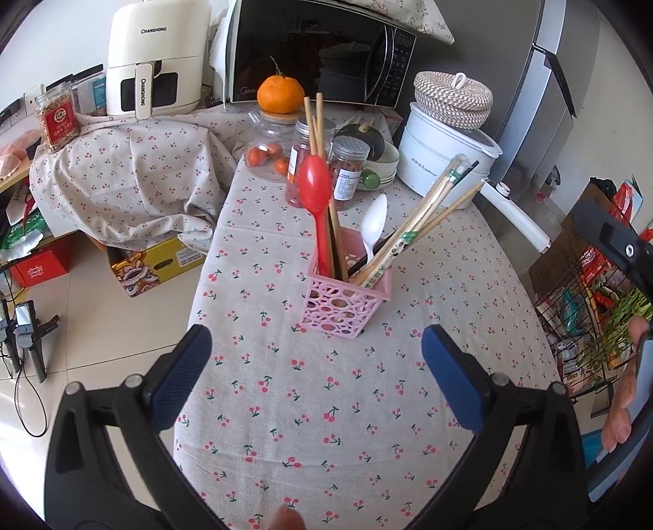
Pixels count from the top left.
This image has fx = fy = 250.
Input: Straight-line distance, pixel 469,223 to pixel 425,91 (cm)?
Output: 30.9
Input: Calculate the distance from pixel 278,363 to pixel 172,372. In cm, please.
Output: 19.2
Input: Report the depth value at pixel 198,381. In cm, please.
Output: 21.5
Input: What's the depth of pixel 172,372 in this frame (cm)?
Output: 7.2
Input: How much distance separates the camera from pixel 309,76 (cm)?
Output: 44.5
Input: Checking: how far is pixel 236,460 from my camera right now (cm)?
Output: 16.9
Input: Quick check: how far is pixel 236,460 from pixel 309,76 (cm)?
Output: 64.9
